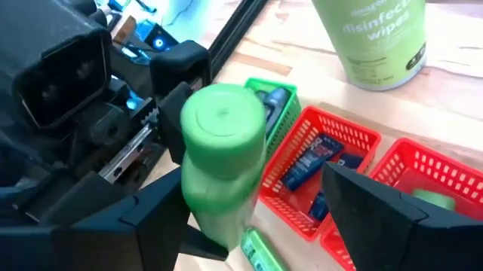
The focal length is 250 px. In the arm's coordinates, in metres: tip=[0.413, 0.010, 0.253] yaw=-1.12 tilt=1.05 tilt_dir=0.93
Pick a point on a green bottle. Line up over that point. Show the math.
Green bottle: at (223, 111)
Where the gripper would land: (388, 236)
Error right in the image ≈ 0.018 m (as if seen from straight overhead; perspective puts the point's pixel left of the landing spot)
Error up in the image ≈ 0.002 m
Image right, in the arm's axes = (cos(yaw), sin(yaw)) = (cos(-1.12), sin(-1.12)) = (0.436, -0.900)
Image up, in the arm's axes = (-sin(yaw), cos(yaw)) = (0.900, 0.436)
Move = error right * image right + error up * image up = 0.018 * (0.436, -0.900) + 0.002 * (0.900, 0.436) = (0.010, -0.015) m
New position = tip + move = (0.413, 0.010) + (0.010, -0.015) = (0.423, -0.005) m
Distance to move = sqrt(0.010^2 + (-0.015)^2) = 0.018 m
Lined up already (within 0.02 m)? 0.018 < 0.02, so yes
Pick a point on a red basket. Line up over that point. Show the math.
Red basket: at (289, 203)
Where the gripper would land: (388, 236)
Error right in the image ≈ -0.119 m
Error up in the image ≈ 0.057 m
Image right, in the arm's axes = (cos(yaw), sin(yaw)) = (cos(-1.12), sin(-1.12)) = (0.436, -0.900)
Image up, in the arm's axes = (-sin(yaw), cos(yaw)) = (0.900, 0.436)
Move = error right * image right + error up * image up = -0.119 * (0.436, -0.900) + 0.057 * (0.900, 0.436) = (-0.001, 0.132) m
New position = tip + move = (0.413, 0.010) + (-0.001, 0.132) = (0.412, 0.142) m
Distance to move = sqrt((-0.001)^2 + 0.132^2) = 0.132 m
Lined up already (within 0.02 m)? 0.132 >= 0.02, so no
